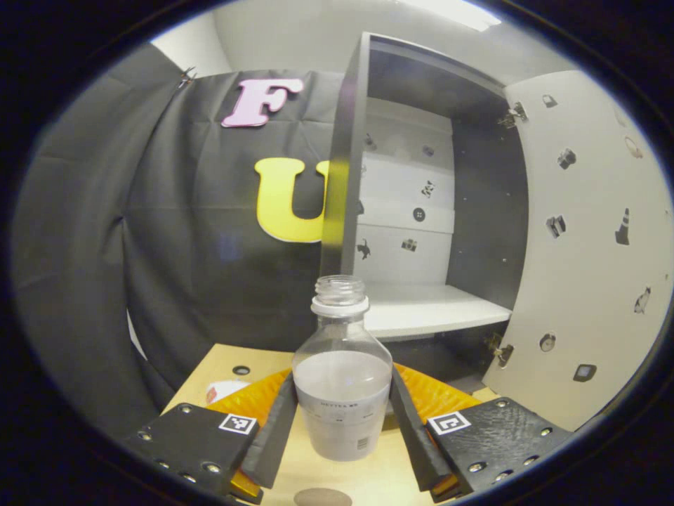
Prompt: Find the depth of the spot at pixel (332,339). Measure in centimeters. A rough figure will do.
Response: 11 centimeters.

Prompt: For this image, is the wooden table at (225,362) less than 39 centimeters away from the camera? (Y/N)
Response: N.

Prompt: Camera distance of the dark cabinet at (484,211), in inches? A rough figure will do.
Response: 18 inches.

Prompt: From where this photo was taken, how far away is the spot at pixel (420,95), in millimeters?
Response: 455 millimeters.

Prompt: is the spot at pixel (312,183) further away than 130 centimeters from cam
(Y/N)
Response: N.

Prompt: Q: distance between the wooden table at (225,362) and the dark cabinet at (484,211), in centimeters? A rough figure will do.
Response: 89 centimeters.

